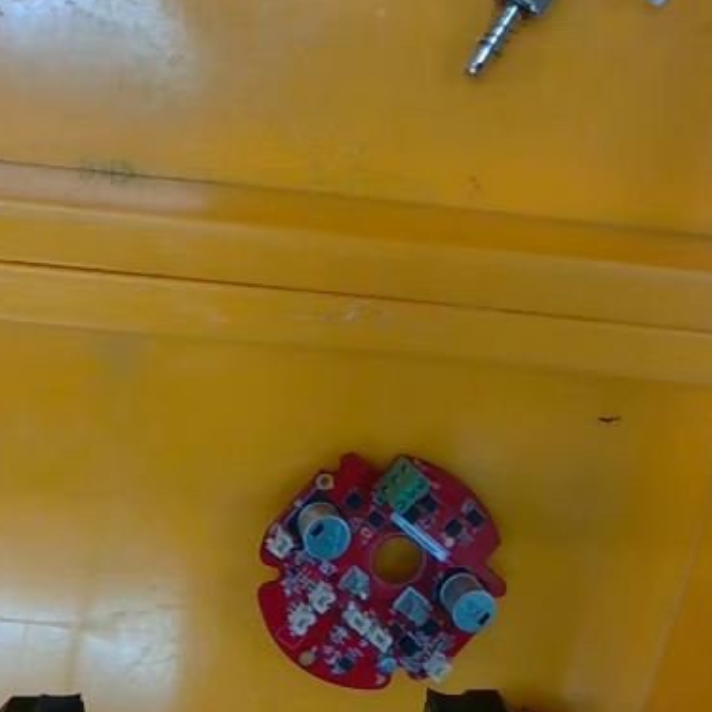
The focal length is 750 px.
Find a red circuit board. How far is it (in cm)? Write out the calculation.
Position in the image: (343, 621)
Edges: (303, 667), (455, 479)
Size in the image = √((455 − 303)² + (667 − 479)²) = 242 px
Actual size ≈ 9.1 cm
Distance = focal length × actual size / size in the image = 750 × 9.1 / 242 = 28.2 cm
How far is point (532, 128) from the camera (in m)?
0.240
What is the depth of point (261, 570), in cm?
28.6
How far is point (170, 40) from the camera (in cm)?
23.1
